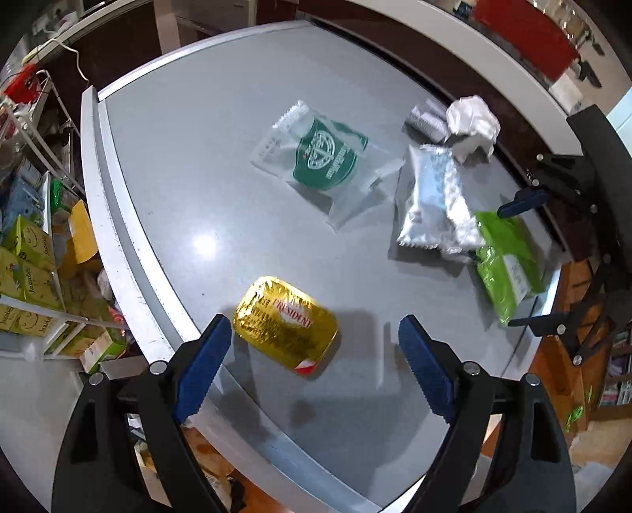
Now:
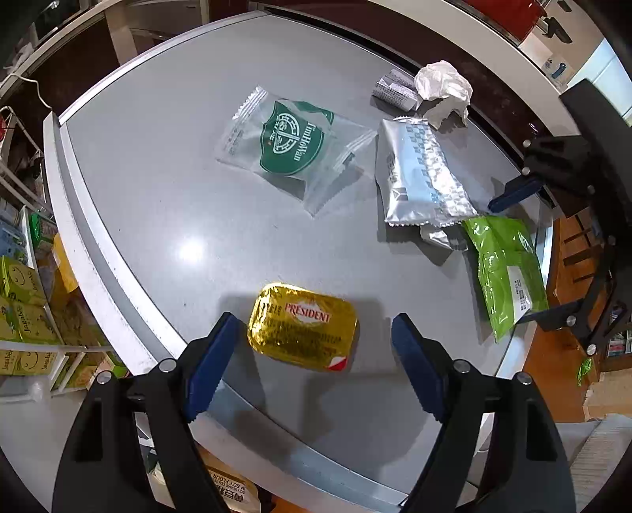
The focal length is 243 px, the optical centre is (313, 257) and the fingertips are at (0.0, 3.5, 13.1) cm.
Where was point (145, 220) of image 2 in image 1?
[175, 210]
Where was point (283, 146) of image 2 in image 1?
[317, 162]
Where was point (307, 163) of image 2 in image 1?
[338, 182]
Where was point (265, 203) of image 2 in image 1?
[293, 212]
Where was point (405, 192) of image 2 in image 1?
[420, 216]
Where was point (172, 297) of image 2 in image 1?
[191, 286]
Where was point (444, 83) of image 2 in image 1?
[474, 120]
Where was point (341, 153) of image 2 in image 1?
[369, 177]
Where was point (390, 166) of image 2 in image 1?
[410, 190]
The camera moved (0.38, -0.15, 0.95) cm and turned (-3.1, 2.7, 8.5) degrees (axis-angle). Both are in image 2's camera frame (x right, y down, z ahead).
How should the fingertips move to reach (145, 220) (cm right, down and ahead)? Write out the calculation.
Match in image 1: (175, 210)
Lens distortion: too large to triangulate
Depth by eye ~ 12.4 cm
Right of the camera ~ -10.5 cm
Down from the camera ~ -2.3 cm
Offset = (right, down, depth) - fingertips = (-10.5, -2.3, 12.4) - (0.0, 3.5, 13.1) = (-10.5, -5.8, -0.7) cm
Is that point where the fingertips would close? no
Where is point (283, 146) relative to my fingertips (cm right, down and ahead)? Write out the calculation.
Match in image 1: (317, 162)
Lens distortion: small
Corrected for the turn = (317, 162) rotated by (3.1, -2.7, -8.5) degrees = (290, 148)
Disparity in x = 290 - 283 = 7 px, too small to triangulate
Depth by eye ~ 11.9 cm
Right of the camera ~ -1.6 cm
Down from the camera ~ -5.9 cm
Offset = (right, down, depth) - fingertips = (-1.6, -5.9, 11.9) - (0.0, 3.5, 13.1) = (-1.6, -9.4, -1.2) cm
Is that point where the fingertips would close? no
